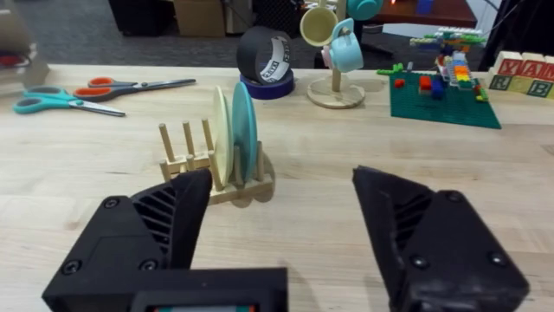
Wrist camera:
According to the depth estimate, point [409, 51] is 2.717 meters from the camera.
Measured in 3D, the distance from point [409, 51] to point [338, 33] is 2.572 meters.
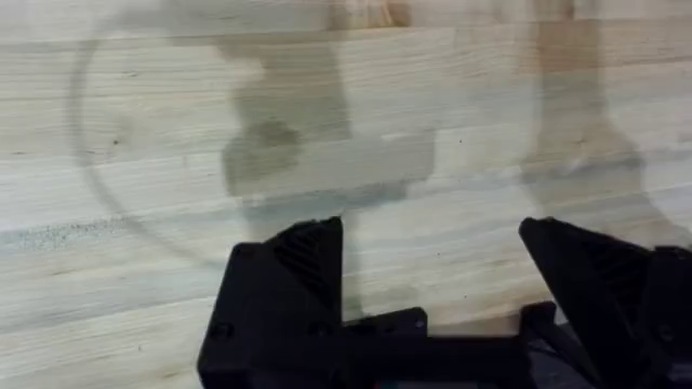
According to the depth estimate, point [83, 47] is 0.287 meters from the camera.
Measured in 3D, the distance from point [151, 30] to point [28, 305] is 0.256 meters.
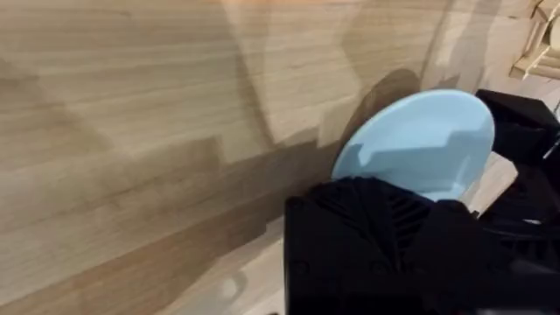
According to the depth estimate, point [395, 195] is 0.172 meters from the camera.
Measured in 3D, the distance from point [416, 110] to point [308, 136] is 0.068 meters.
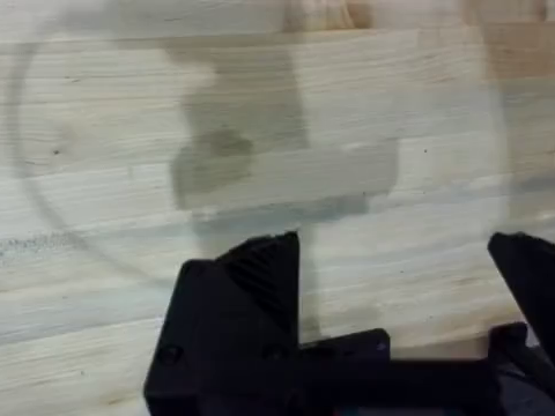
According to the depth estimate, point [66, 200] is 0.335 meters from the camera.
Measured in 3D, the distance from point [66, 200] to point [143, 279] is 0.089 meters.
